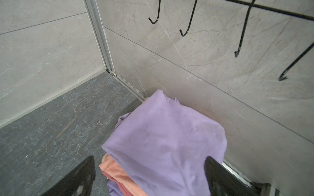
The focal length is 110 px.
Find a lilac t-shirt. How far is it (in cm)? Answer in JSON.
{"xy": [166, 136], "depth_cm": 24.7}
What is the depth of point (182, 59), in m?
0.287
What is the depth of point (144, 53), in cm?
37.5
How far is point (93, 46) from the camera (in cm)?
49.7
